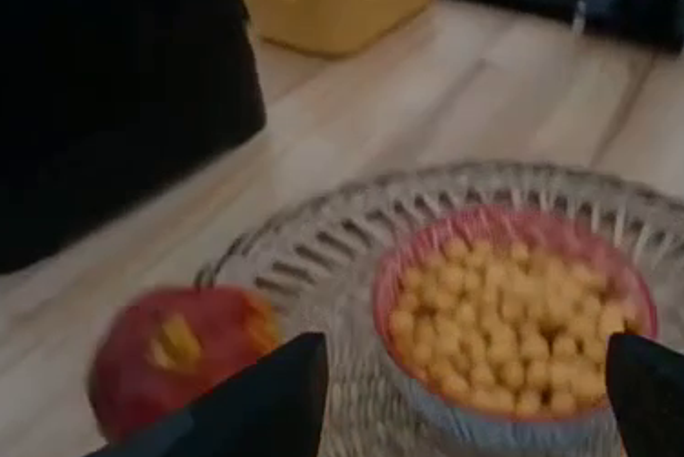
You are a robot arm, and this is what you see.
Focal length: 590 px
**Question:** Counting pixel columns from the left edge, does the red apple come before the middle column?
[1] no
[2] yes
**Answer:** [2] yes

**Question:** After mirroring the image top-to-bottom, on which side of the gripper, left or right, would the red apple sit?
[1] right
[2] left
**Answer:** [2] left

